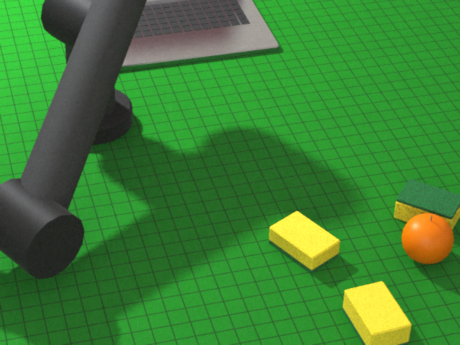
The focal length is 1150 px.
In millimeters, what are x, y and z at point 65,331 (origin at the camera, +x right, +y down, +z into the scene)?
(-224, 217, 1570)

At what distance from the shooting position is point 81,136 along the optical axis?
1.654 metres

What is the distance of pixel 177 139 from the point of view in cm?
192.6

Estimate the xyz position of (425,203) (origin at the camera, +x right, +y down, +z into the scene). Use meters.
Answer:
(0.296, 0.046, 1.750)

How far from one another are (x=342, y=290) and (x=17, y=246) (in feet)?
1.517

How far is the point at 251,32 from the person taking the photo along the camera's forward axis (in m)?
2.179

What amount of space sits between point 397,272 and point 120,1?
1.905 ft

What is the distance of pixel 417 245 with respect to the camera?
1.661 m

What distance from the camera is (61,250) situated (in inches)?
62.86

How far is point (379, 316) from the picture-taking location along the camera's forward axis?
1.554 m

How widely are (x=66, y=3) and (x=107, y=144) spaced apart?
9.80 inches

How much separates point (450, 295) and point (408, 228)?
4.43 inches

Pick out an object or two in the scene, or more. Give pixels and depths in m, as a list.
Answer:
- sponge [304,241]: 1.682 m

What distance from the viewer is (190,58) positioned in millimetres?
2105

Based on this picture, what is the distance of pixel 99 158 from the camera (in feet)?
6.160

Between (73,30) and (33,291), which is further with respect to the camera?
(73,30)

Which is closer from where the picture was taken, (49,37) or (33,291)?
(33,291)

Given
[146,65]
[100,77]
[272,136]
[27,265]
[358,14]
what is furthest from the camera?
[358,14]
